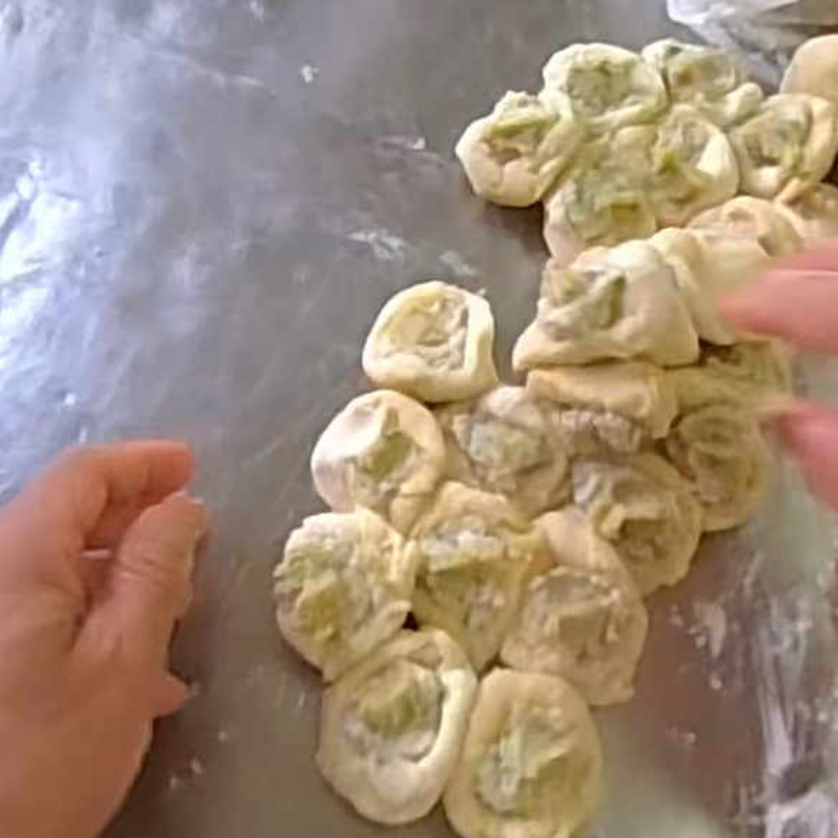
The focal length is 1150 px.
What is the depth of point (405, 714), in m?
0.353
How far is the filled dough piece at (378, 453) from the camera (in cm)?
41.2
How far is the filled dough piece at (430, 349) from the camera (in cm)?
43.3
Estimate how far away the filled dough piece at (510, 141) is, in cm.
47.4
